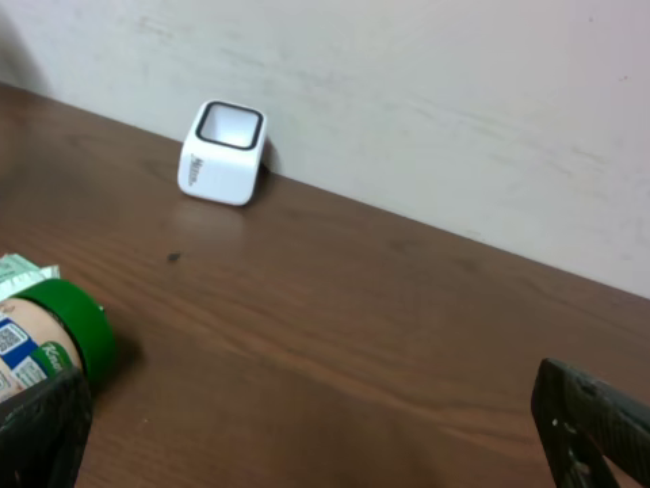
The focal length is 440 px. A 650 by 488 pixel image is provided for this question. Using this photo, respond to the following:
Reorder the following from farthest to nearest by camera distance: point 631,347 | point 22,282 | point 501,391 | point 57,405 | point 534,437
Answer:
point 631,347 → point 501,391 → point 534,437 → point 22,282 → point 57,405

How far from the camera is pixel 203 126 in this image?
0.495m

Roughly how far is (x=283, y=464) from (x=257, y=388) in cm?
5.5

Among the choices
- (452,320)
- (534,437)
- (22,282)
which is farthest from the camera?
(452,320)

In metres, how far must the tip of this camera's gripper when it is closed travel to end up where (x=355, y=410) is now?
0.228

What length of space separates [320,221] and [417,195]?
14.8 cm

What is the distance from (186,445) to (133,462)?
0.029 m

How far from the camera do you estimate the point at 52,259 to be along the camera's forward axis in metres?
0.348

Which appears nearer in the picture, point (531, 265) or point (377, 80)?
point (377, 80)

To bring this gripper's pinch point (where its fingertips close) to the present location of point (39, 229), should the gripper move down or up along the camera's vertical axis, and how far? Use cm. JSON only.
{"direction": "up", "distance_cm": 4.7}

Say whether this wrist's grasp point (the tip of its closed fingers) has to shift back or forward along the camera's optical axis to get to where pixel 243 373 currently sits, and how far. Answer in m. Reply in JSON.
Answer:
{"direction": "forward", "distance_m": 0.211}

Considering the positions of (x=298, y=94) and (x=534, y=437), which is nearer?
(x=534, y=437)

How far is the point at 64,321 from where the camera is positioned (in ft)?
0.742

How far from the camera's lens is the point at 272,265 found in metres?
0.426

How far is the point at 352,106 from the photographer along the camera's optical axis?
0.554 m

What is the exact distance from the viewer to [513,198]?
1.875 ft

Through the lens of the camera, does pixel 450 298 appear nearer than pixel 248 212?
Yes

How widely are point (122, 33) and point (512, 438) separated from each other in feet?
2.065

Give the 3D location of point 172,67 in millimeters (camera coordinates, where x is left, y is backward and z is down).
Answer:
(203, -572, -235)

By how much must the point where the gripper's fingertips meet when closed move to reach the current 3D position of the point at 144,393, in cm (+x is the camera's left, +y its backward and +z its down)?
(10.9, -17.6, 6.0)

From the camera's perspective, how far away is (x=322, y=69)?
540 millimetres

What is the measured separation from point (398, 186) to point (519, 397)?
0.310 meters

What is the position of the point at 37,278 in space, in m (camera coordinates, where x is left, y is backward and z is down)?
(0.201, -0.295, 0.024)

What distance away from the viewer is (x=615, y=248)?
57.7 centimetres

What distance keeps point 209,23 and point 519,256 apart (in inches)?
19.72

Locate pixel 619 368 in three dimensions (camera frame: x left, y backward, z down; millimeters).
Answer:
(-287, -439, 121)

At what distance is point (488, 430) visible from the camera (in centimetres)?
32.3
